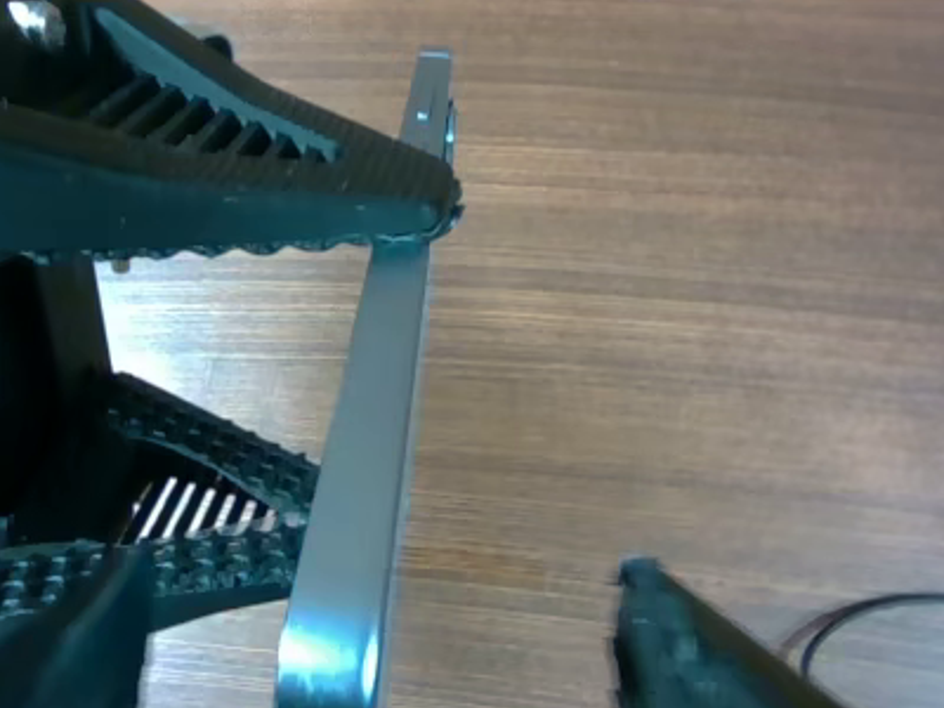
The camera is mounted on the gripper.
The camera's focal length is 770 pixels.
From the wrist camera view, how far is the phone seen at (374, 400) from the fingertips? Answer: ~24 millimeters.
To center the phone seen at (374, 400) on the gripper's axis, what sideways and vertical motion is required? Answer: Left 1 millimeter; up 21 millimeters.
